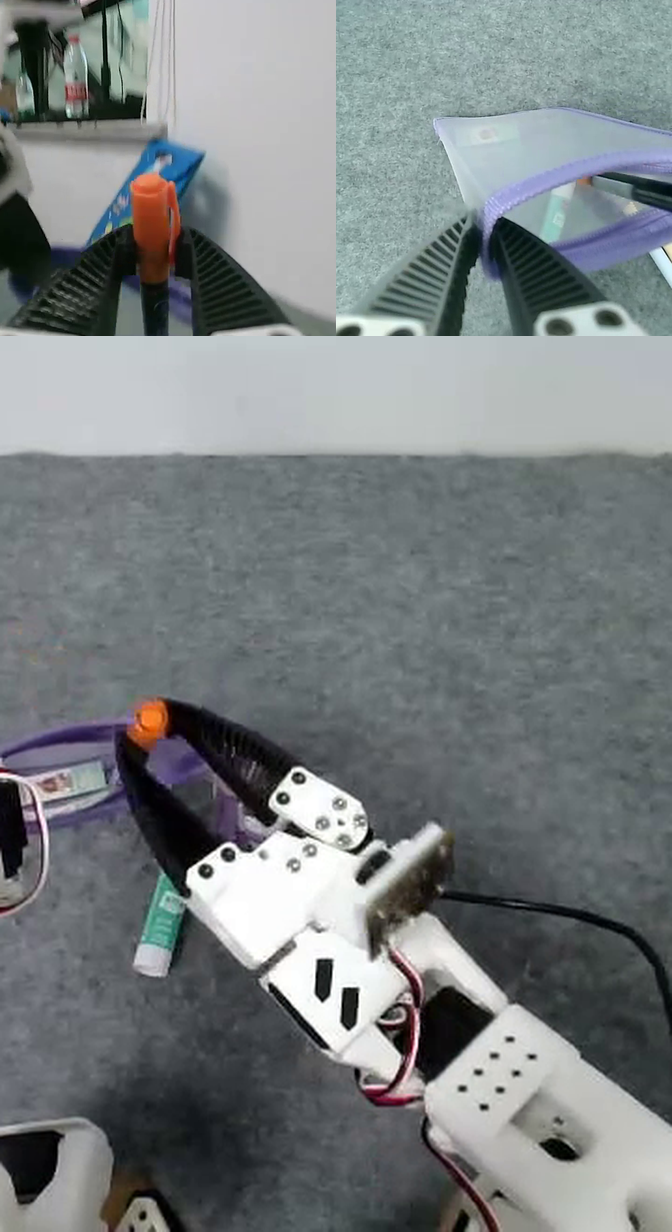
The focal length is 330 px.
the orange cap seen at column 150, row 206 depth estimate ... 11.1 cm
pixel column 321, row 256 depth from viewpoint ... 44.4 cm
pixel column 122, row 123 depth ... 78.8 cm
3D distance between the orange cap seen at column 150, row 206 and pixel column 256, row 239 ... 43.9 cm
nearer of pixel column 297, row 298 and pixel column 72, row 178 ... pixel column 297, row 298
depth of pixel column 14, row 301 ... 48.9 cm
